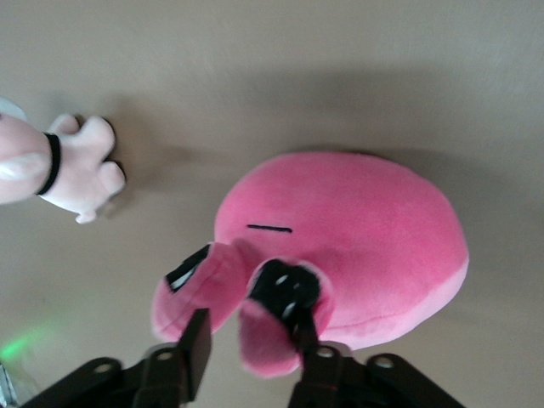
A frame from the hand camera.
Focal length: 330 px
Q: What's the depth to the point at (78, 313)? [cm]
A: About 61.5 cm
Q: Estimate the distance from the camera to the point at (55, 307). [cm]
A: About 64.5 cm
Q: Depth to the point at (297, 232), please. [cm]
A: About 21.9 cm
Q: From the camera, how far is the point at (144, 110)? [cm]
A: About 38.3 cm
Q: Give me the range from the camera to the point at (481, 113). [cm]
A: About 25.0 cm
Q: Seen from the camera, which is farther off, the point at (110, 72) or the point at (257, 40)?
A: The point at (110, 72)
